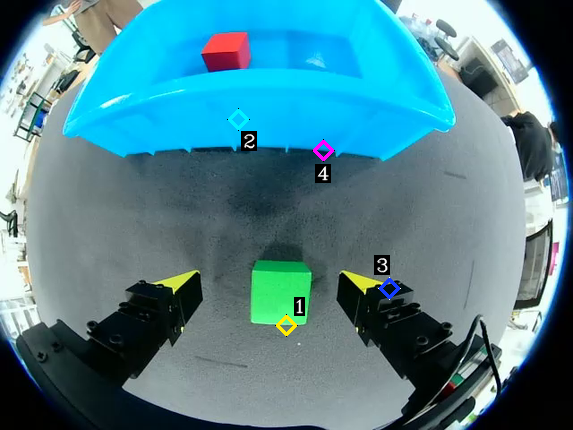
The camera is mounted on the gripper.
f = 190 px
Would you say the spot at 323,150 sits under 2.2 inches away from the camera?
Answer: no
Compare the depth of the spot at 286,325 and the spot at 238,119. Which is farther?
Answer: the spot at 286,325
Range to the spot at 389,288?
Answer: 2.8 inches
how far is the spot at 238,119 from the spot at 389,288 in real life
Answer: 4.2 inches
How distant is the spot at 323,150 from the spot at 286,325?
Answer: 4.8 inches
